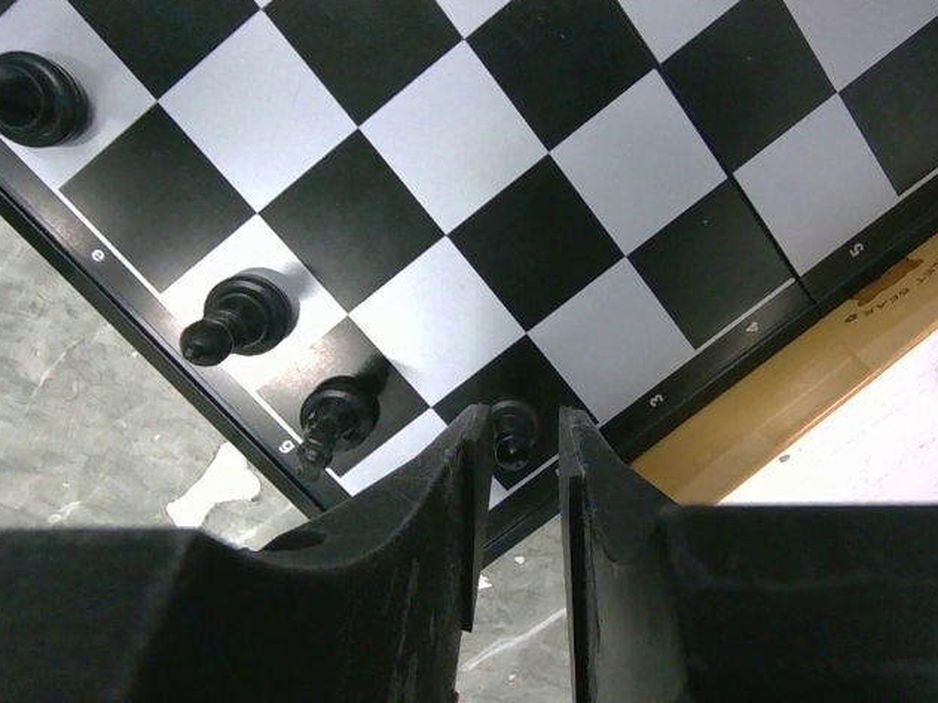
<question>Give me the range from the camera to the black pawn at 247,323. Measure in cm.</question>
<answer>around 14.5 centimetres</answer>
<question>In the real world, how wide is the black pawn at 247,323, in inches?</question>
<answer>around 0.7 inches</answer>
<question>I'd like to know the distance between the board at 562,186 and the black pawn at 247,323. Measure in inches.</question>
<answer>around 3.1 inches</answer>
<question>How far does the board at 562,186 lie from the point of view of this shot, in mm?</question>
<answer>around 156 millimetres</answer>
